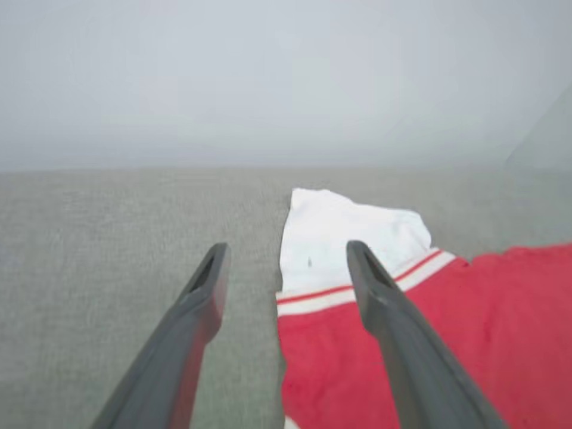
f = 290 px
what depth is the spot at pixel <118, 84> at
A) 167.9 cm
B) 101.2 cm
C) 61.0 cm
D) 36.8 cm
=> D
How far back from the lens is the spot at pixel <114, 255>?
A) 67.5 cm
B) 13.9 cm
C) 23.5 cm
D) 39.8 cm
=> C
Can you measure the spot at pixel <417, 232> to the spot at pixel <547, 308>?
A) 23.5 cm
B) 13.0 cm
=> B
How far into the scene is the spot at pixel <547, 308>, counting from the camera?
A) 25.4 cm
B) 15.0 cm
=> A
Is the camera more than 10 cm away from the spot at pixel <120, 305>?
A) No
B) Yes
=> B
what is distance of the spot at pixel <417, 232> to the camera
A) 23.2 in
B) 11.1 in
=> B
